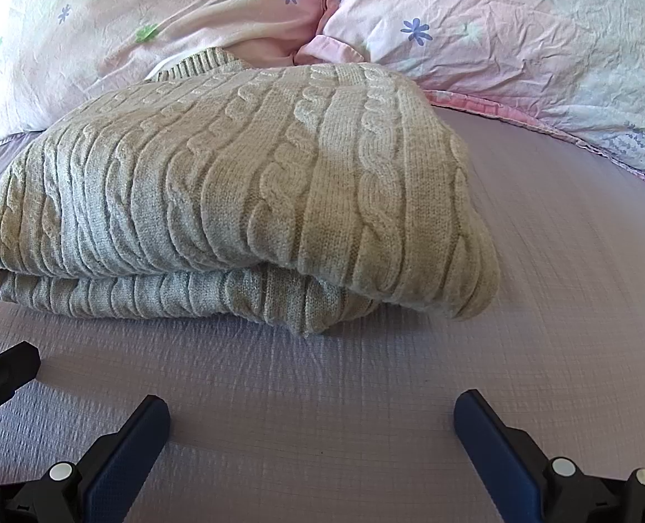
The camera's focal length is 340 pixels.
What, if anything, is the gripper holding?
Nothing.
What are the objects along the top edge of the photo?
Floral pillows.
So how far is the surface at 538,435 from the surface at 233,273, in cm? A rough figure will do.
12 cm
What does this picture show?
A folded beige cable-knit garment lies on a pale purple-grey sheet in front of floral pillows, with dark gripper fingers at the bottom edge.
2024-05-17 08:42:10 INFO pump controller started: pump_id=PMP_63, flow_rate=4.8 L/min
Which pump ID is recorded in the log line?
The pump ID is PMP_63.
